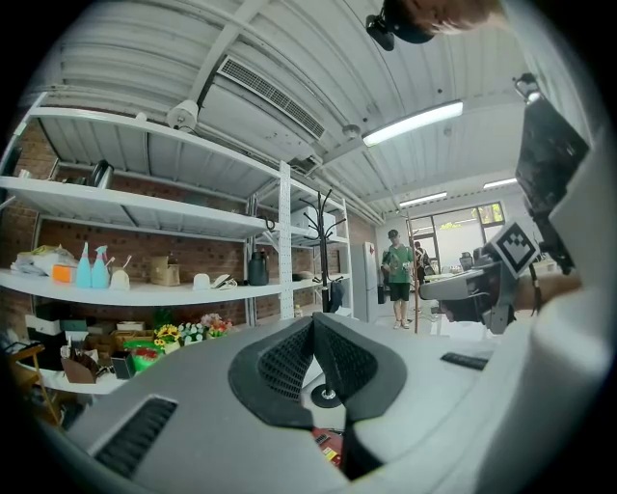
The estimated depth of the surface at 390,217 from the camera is 16.3 feet.
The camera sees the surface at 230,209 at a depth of 4.4 feet.
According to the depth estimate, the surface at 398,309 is 7.5 feet from the camera.
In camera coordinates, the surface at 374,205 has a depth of 14.0 feet.
